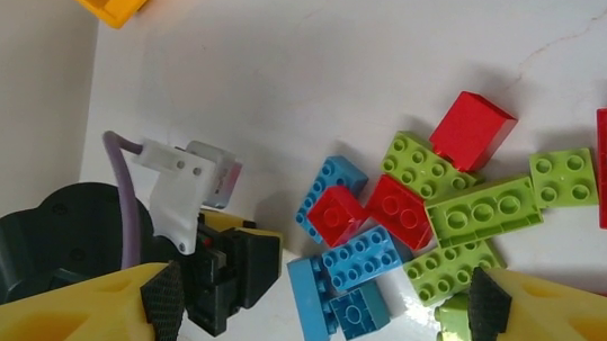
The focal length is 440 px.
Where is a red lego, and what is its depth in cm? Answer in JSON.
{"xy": [473, 127], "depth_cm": 26.6}
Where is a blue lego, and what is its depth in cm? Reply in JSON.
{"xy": [311, 289], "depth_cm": 34.1}
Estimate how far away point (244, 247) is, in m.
0.329
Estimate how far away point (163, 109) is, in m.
0.508
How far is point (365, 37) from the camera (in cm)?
34.9
